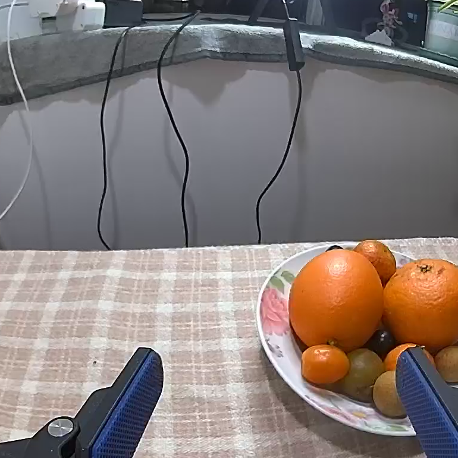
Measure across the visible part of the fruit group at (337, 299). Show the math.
True size ~ 6.1 cm
Endpoints: (290, 293), (382, 305)
Size in the image = sqrt((382 - 290)**2 + (305 - 293)**2) = 93 px
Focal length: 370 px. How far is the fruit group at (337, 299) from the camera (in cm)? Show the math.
Distance = focal length * true size / size in the image = 370 * 6.1 / 93 = 24.3 cm
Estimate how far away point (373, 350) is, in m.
0.241
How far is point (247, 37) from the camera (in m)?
0.383
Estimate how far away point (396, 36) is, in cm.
99.3
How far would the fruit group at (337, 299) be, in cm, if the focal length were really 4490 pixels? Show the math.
Distance = focal length * true size / size in the image = 4490 * 6.1 / 93 = 294.5 cm
